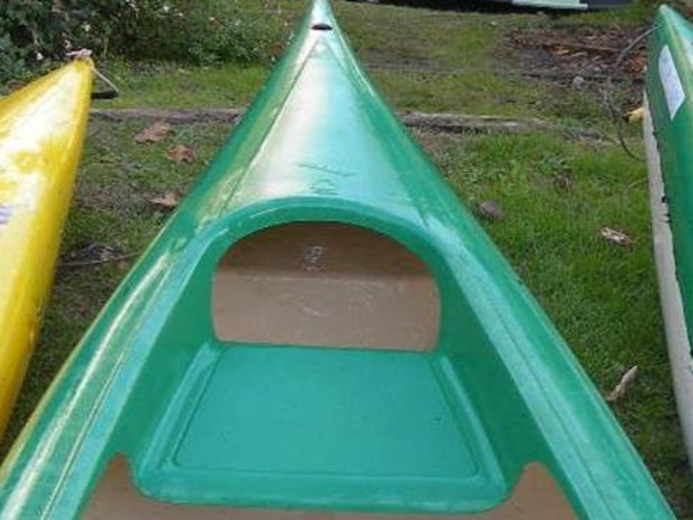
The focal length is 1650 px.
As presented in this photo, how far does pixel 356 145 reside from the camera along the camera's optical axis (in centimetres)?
402

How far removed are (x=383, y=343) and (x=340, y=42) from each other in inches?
51.1

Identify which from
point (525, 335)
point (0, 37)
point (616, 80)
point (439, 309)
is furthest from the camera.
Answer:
point (616, 80)

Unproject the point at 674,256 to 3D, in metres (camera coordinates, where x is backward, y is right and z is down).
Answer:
(-4.16, 0.82, -0.01)

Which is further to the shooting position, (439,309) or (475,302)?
(439,309)

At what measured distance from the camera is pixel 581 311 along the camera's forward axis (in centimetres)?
444

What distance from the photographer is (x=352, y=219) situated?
11.9 feet

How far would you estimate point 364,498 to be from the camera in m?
3.03

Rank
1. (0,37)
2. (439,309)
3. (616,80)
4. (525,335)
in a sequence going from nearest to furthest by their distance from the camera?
(525,335)
(439,309)
(0,37)
(616,80)

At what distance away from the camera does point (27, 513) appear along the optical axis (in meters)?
2.62

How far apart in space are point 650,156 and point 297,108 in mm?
1152

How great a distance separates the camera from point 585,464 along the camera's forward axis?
2.83 meters

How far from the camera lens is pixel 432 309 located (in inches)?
161

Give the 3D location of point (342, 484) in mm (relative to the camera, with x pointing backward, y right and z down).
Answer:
(-3057, -8, 413)

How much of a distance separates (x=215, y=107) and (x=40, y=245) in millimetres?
2449

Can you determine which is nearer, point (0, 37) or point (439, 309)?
point (439, 309)

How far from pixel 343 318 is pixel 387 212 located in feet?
1.67

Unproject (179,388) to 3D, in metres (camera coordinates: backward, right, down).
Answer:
(-3.27, -0.33, 0.25)

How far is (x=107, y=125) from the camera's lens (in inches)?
221

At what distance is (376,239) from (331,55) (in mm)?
731

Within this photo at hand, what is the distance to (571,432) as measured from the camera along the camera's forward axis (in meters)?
2.93

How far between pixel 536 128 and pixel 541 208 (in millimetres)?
993

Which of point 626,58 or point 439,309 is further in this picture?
point 626,58
